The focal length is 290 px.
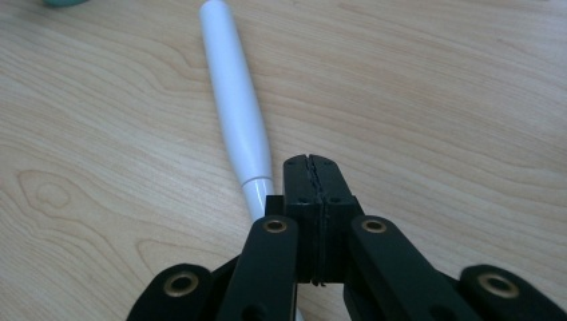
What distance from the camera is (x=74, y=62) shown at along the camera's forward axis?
0.227 meters

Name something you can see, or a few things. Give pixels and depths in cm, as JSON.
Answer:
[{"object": "white tapered stick", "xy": [234, 100], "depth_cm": 17.0}]

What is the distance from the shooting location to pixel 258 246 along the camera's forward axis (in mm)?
63

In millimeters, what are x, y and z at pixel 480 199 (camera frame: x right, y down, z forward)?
(100, 20, 146)

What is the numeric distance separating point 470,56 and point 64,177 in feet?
0.888

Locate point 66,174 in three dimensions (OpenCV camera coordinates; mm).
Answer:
(-131, 9, 175)

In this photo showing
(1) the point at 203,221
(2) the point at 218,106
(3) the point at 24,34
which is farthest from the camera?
(3) the point at 24,34

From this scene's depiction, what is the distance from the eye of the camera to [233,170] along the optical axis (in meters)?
0.166

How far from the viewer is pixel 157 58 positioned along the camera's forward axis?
221 mm

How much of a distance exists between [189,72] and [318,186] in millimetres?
162

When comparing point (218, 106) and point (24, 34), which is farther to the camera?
point (24, 34)

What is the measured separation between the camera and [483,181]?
0.151 metres

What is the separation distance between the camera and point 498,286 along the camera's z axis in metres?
0.054

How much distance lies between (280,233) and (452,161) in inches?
5.13

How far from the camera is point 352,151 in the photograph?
0.166 meters

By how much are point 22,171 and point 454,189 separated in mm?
252

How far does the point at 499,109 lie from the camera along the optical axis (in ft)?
0.564

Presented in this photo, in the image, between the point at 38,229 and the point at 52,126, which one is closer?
the point at 38,229
